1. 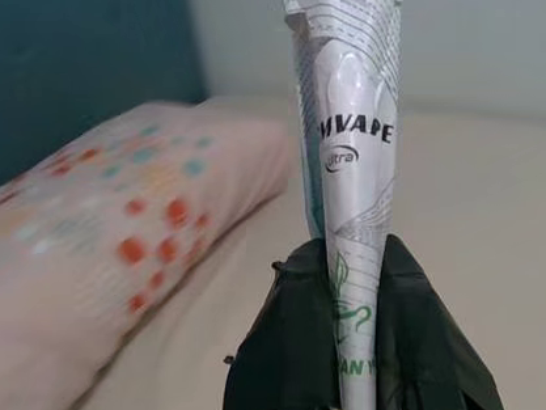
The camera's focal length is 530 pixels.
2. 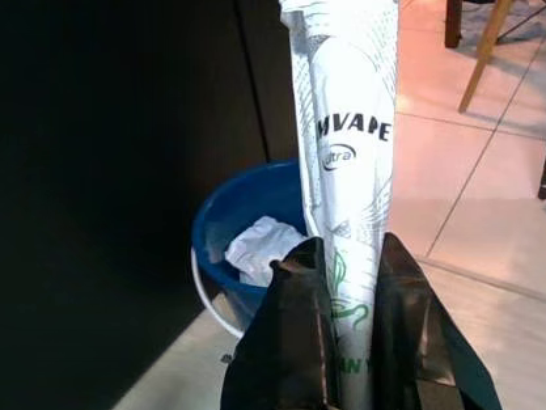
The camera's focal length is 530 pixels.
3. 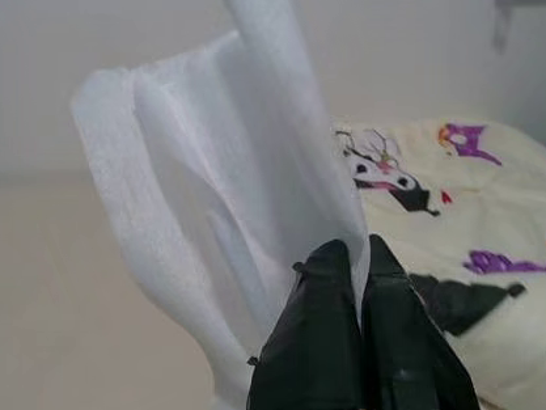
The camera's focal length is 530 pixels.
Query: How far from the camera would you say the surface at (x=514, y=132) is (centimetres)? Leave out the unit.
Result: 99.3
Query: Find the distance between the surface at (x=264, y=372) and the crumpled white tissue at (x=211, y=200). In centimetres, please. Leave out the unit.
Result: 5.6
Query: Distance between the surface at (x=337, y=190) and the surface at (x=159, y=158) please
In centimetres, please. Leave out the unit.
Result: 4.5
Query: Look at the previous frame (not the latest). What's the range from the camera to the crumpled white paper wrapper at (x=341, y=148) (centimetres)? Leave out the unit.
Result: 8.8
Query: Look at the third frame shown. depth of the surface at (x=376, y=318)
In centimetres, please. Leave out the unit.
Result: 7.4
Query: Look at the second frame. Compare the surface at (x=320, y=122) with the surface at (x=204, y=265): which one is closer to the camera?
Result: surface at (x=320, y=122)
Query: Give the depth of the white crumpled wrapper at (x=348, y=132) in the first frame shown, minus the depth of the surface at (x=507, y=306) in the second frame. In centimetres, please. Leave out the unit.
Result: -84.7
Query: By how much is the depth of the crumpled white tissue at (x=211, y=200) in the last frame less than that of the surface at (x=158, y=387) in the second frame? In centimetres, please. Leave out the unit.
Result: 80.7
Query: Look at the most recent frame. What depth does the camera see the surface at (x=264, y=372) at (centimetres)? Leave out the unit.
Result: 7.1
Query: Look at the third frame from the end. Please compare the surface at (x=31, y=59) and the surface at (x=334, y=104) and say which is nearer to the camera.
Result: surface at (x=334, y=104)
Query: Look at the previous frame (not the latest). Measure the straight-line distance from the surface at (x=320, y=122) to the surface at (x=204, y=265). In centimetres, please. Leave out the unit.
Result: 68.0
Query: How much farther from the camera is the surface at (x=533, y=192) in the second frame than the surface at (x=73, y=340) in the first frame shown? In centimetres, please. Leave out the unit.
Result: 62.6
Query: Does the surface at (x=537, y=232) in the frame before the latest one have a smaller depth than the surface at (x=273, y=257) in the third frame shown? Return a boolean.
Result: false
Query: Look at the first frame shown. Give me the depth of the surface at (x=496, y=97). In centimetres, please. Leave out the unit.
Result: 91.4
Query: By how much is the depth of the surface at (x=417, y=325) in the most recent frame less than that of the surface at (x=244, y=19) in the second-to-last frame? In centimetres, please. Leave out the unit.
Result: 84.5
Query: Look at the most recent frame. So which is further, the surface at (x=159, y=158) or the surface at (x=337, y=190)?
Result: surface at (x=159, y=158)
